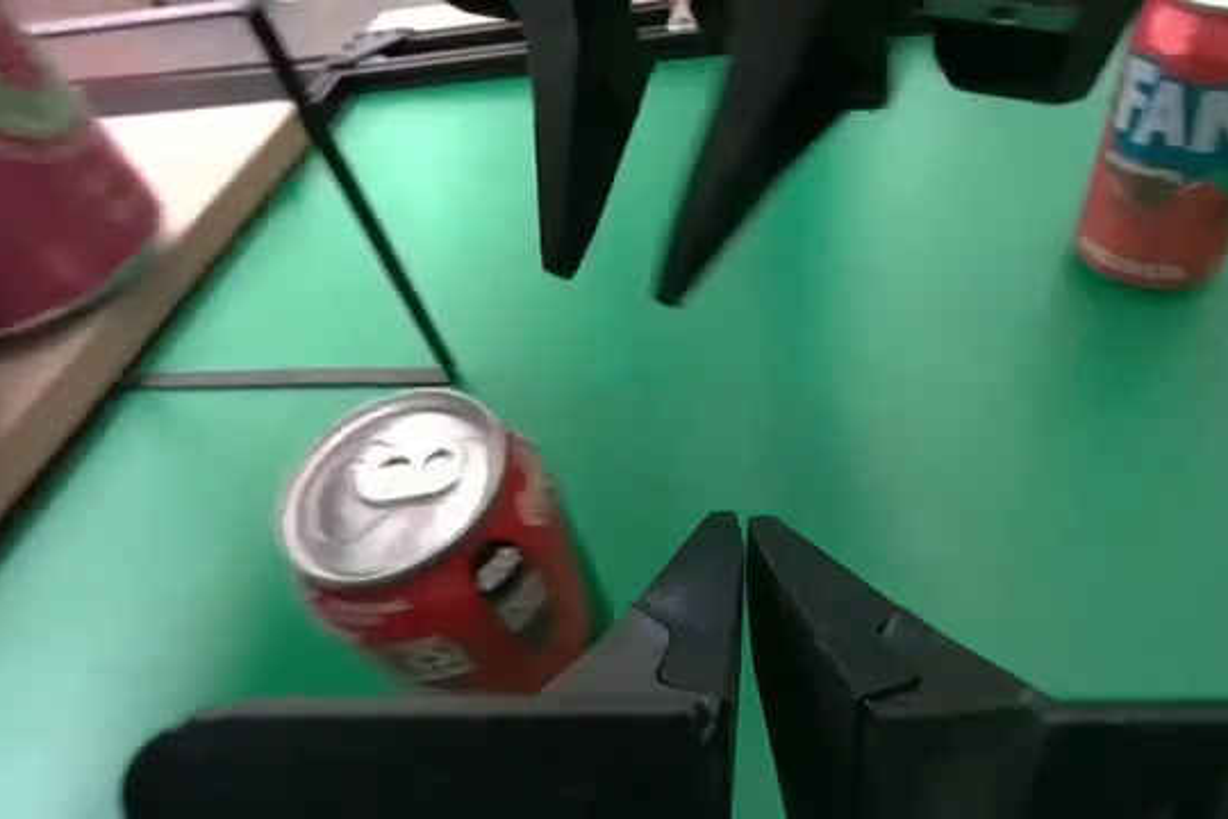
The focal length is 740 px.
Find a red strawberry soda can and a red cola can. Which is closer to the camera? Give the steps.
Red strawberry soda can: at (1226, 55), depth ≈ 25.7 cm
Red cola can: at (424, 526), depth ≈ 15.8 cm
Compare the depths: 15.8 < 25.7
Closer: red cola can
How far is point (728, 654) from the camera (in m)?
0.07
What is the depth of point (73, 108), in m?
0.18
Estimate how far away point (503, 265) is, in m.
0.42
